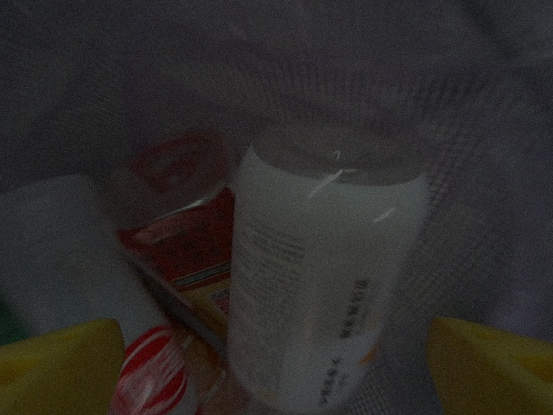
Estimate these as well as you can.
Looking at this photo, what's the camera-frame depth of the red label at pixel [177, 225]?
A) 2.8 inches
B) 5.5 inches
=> B
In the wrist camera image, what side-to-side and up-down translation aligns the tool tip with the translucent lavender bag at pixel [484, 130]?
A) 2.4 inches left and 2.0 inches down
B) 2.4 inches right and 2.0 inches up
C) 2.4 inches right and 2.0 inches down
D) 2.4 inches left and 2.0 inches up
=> B
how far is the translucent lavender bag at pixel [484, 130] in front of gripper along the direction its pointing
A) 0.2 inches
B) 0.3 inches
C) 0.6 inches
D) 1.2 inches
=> D
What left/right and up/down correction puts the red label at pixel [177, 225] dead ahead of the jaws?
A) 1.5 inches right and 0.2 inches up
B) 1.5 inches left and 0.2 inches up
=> B
